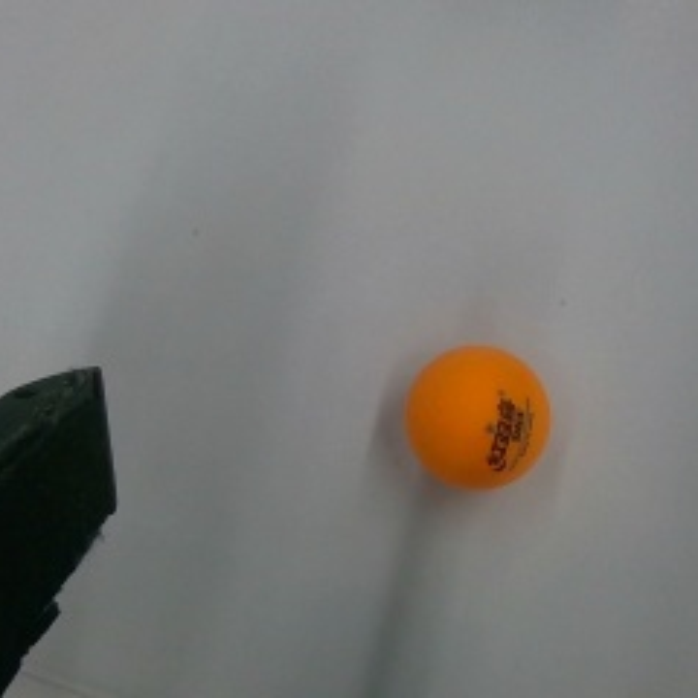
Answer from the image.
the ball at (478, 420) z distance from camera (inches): 6
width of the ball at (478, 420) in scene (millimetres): 39
